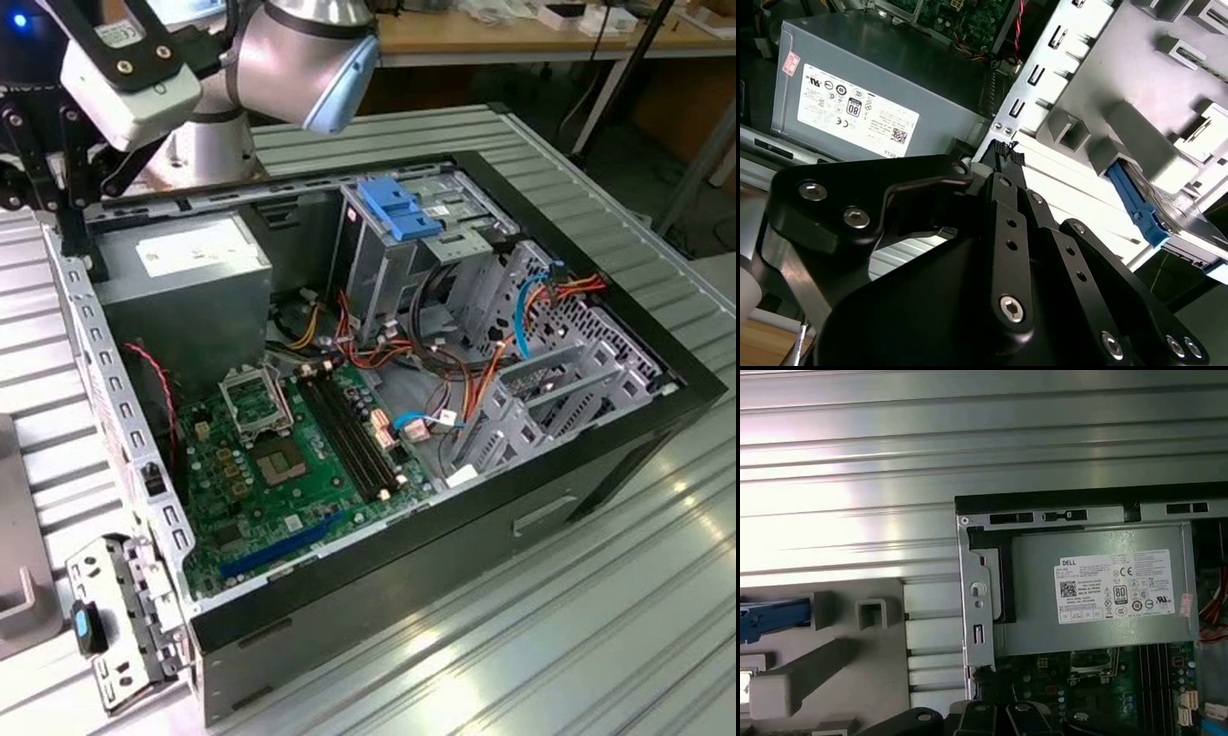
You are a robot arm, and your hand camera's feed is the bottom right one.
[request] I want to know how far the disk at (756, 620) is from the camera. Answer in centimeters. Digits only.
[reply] 23.5
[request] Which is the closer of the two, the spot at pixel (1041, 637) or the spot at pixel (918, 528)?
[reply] spot at pixel (1041, 637)
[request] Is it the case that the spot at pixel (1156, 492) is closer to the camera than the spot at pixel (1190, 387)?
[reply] yes
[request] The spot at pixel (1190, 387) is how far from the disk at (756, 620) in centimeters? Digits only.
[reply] 49.2
